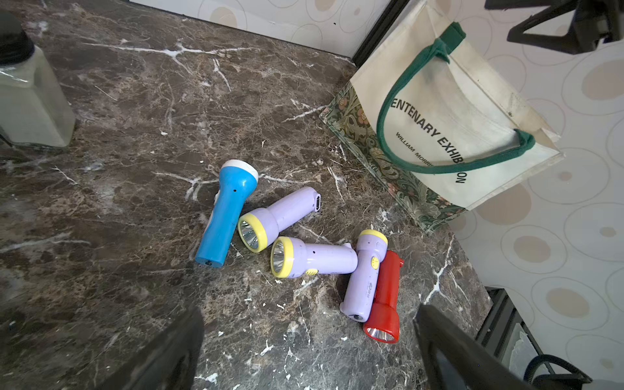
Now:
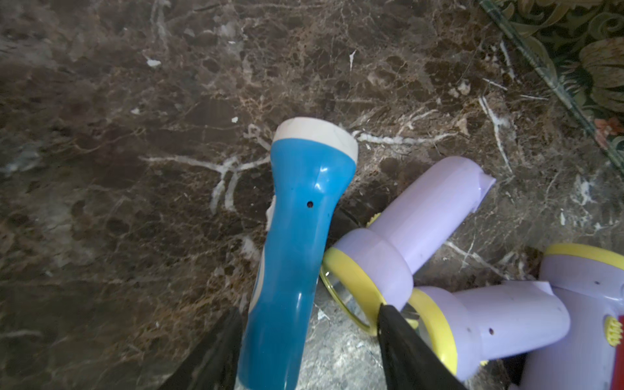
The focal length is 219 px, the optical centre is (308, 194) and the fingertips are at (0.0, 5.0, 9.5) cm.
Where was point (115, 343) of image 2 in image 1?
[127, 253]
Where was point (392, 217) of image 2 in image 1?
[274, 205]
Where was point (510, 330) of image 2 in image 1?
[324, 255]
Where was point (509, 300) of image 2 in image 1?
[327, 246]
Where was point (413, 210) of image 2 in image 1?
[282, 202]
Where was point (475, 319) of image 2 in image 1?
[307, 247]
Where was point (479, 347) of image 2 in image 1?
[305, 257]
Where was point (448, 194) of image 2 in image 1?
[299, 198]
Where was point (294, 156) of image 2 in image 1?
[229, 172]
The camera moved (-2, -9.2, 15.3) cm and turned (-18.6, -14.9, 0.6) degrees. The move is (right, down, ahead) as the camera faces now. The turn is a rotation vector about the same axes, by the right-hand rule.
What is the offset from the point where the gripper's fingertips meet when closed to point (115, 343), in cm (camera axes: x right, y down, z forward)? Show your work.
Same point in image 1: (127, 253)
Lens distortion: small
With the camera's turn undone = (127, 253) rotated by (18.6, 14.9, -0.6) degrees = (211, 178)
Disparity in y = 178 − 343 = -165 px
Pixels from centre = 178 − 194 = -16 px
Depth = (focal length × move down − pixels from centre × move ahead) ÷ disparity = (219 × (-9.2) − (-16) × 15.3) ÷ (-165) = (-2014.8 − (-244.8)) ÷ (-165) = -1770 ÷ (-165) = 10.7 cm
Right of the camera ≈ -9.5 cm
Down from the camera ≈ 6.8 cm
Offset = (right, down, depth) − fingertips = (-9.5, 6.8, 10.7) − (0.0, 5.0, 9.5) = (-9.5, 1.8, 1.2) cm
Between the fingers? no
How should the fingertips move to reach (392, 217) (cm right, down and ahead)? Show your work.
Same point in image 1: (274, 205)
Lens distortion: small
With the camera's turn undone = (274, 205) rotated by (18.6, 14.9, -0.6) degrees = (331, 132)
Disparity in y = 132 − 217 = -85 px
Pixels from centre = 132 − 194 = -62 px
Depth = (focal length × move down − pixels from centre × move ahead) ÷ disparity = (219 × (-9.2) − (-62) × 15.3) ÷ (-85) = (-2014.8 − (-948.6)) ÷ (-85) = -1066.2 ÷ (-85) = 12.5 cm
Right of the camera = (x − centre x) × depth ÷ focal length = (392 − 308) × 12.5 ÷ 219 = 4.8 cm
Down from the camera = (y − centre y) × depth ÷ focal length = (217 − 194) × 12.5 ÷ 219 = 1.3 cm
Offset = (right, down, depth) − fingertips = (4.8, 1.3, 12.5) − (0.0, 5.0, 9.5) = (4.8, -3.7, 3.0) cm
Between the fingers? no
